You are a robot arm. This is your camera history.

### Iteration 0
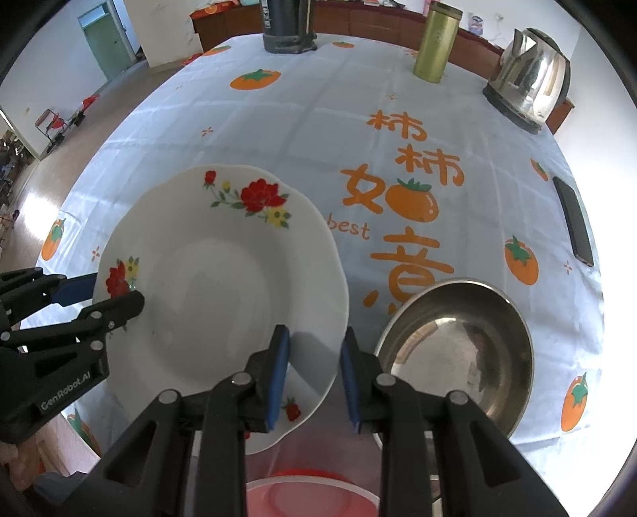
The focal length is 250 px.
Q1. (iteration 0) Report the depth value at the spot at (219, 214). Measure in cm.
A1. Around 14.5 centimeters.


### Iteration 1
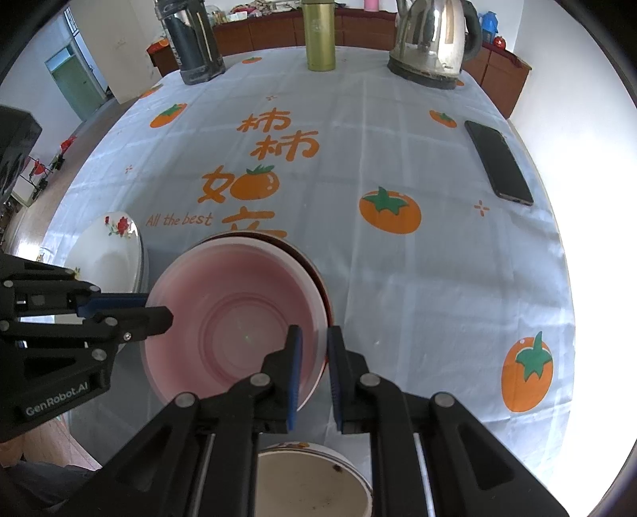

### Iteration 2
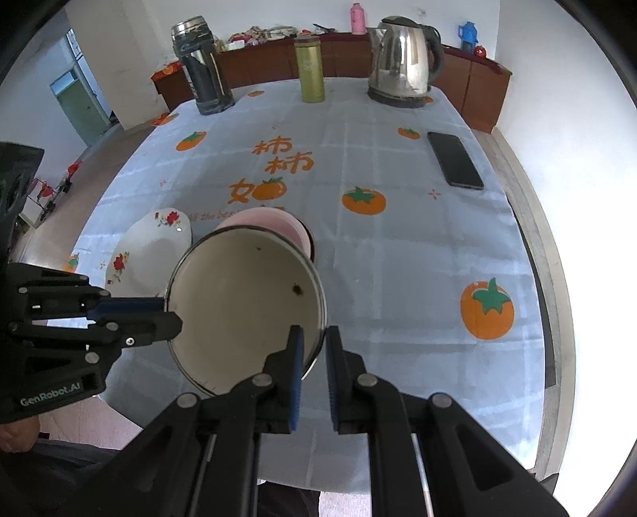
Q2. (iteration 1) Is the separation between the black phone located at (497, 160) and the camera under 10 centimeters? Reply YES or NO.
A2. NO


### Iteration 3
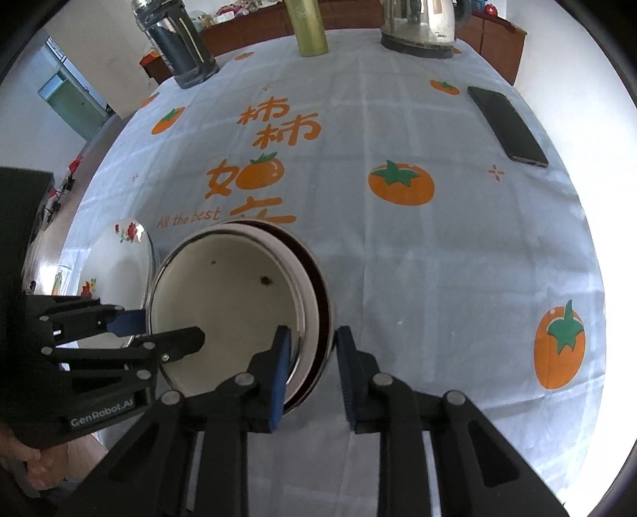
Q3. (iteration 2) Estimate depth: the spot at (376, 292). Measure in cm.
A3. It's 27.3 centimeters away.

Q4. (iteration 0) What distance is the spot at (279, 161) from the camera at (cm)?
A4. The camera is 24.1 centimeters from the spot at (279, 161).

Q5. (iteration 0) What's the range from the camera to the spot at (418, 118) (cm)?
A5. The camera is 27.0 centimeters from the spot at (418, 118).

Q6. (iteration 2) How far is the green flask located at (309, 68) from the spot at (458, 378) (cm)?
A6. I get 66.1 centimeters.

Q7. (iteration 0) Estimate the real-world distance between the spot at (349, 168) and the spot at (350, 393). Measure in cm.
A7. ~21.9 centimeters

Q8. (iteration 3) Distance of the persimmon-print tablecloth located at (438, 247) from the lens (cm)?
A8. Approximately 18.1 centimeters.

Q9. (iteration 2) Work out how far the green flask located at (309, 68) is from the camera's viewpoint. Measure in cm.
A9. The depth is 42.9 centimeters.

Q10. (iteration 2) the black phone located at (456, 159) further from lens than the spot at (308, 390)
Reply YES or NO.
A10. YES

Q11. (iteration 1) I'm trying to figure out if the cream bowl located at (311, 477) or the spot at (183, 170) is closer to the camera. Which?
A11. The cream bowl located at (311, 477), it seems.

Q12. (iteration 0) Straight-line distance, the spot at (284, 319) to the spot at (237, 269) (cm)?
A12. Approximately 4.5 centimeters.

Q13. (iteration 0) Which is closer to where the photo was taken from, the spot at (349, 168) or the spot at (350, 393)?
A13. The spot at (350, 393) sits closer.

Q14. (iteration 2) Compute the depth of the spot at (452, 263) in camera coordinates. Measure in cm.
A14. Somewhere near 27.8 centimeters.

